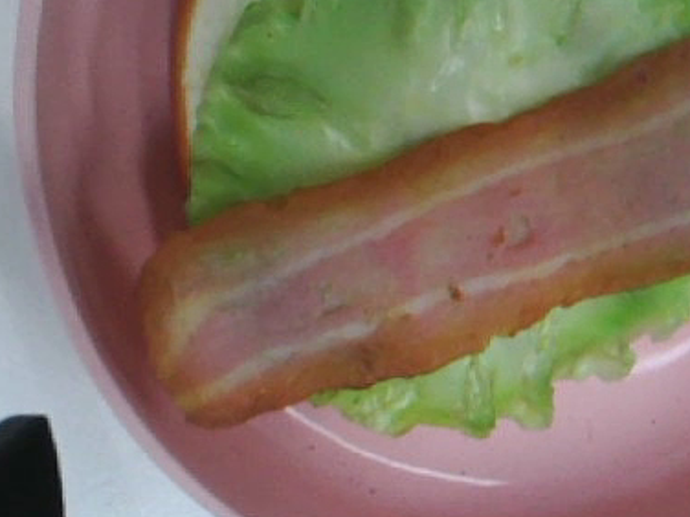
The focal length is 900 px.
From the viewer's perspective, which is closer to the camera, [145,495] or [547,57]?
[547,57]

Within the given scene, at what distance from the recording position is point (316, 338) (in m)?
0.17

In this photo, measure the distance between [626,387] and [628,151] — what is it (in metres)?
0.08

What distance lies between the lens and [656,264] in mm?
172

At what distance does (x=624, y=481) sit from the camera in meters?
0.22

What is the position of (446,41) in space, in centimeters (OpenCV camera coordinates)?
(1.9, -4.0, 16.6)

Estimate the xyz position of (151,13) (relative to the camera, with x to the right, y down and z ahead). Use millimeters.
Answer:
(-37, -47, 173)

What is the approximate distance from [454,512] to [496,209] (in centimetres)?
8.3

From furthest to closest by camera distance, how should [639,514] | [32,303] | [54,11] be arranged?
[639,514], [32,303], [54,11]

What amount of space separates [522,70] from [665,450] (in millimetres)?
110

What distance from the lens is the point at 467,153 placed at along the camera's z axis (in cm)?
16.6

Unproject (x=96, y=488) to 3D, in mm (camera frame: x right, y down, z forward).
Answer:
(-56, 52, 209)

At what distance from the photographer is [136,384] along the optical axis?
0.572 feet

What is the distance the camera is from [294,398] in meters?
0.17

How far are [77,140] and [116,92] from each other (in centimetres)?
1.2

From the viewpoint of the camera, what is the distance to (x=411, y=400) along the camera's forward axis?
19.1 cm

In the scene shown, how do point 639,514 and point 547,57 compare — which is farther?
point 639,514

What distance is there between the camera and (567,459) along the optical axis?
0.733ft

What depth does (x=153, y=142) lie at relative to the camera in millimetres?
178

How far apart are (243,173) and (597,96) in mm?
68

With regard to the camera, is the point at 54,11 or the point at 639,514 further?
the point at 639,514

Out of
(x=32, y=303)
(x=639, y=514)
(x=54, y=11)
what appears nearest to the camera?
(x=54, y=11)

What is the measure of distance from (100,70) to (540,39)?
0.269ft
